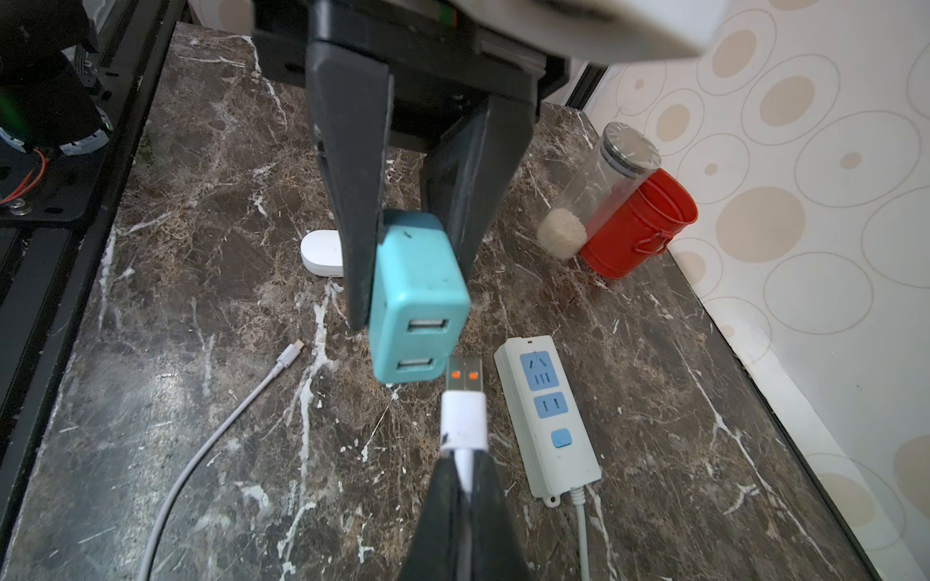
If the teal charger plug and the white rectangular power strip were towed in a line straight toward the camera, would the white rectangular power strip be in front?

no

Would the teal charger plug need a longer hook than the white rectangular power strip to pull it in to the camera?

no

